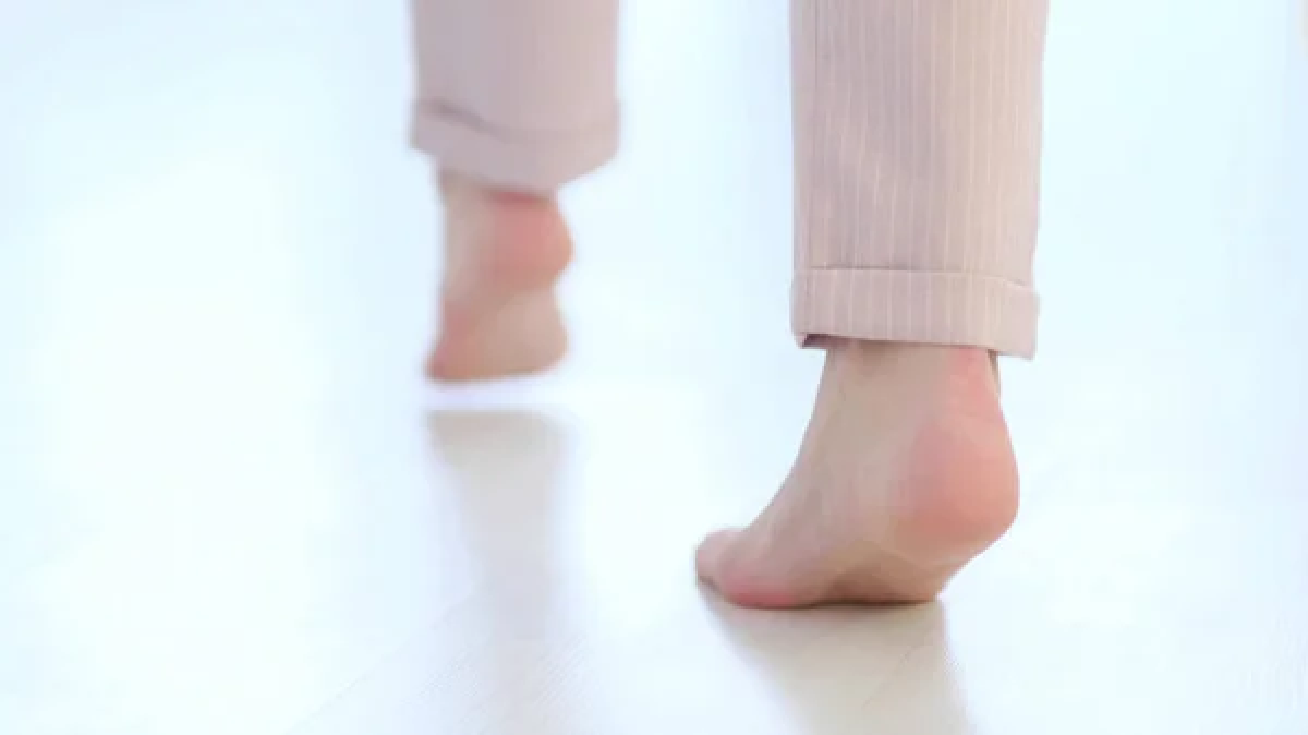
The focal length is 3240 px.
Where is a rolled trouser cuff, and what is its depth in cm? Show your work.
Location: (916, 308)
Edge pixels: (792, 299), (1036, 317)
Size in the image = sqrt((1036 - 792)^2 + (317 - 299)^2) = 245 px
Real size ≈ 14.0 cm
Distance = focal length * real size / size in the image = 3240 * 14.0 / 245 = 185.1 cm
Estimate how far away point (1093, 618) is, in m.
1.94
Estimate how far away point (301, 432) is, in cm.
226.8
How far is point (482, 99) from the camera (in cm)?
239.8
